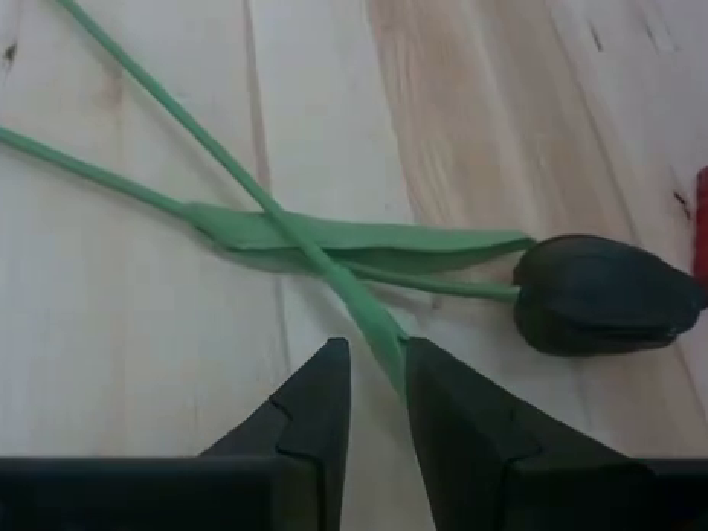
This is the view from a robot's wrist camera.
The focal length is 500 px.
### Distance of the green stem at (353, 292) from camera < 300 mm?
Yes

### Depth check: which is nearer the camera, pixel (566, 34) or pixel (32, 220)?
Pixel (32, 220)

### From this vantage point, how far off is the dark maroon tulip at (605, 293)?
127 mm

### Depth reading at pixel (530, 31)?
199 mm

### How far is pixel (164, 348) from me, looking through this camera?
129 mm

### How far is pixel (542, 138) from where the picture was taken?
180 mm

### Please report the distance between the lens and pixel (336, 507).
77 mm

